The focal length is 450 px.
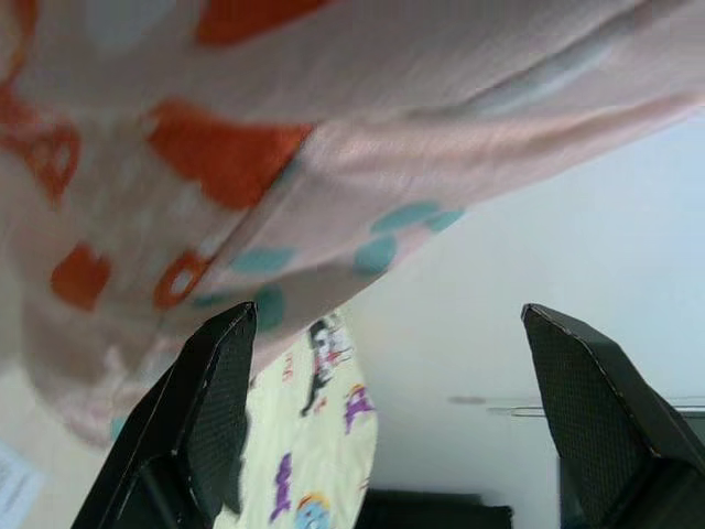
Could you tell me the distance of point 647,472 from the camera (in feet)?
0.219

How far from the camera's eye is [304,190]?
0.276 ft

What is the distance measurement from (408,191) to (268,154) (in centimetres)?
2.9

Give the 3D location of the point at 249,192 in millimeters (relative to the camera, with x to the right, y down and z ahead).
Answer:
(-21, -13, 89)

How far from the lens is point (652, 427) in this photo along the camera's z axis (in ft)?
0.227

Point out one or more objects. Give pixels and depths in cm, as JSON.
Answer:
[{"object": "dotted fabric", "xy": [221, 153], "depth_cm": 8.8}]

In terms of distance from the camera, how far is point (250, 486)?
0.670 meters

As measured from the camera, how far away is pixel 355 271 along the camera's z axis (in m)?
0.118

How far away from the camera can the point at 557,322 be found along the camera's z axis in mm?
99

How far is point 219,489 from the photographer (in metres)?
0.080

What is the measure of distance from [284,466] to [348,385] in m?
0.286

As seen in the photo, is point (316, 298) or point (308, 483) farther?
point (308, 483)

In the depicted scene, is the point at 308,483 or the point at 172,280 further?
the point at 308,483

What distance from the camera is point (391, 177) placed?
8.7 cm

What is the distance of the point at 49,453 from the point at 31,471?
0.061 feet

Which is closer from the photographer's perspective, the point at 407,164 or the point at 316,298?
the point at 407,164

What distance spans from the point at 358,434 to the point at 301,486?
0.916 feet

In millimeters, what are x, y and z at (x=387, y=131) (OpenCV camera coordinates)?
(6, -22, 78)
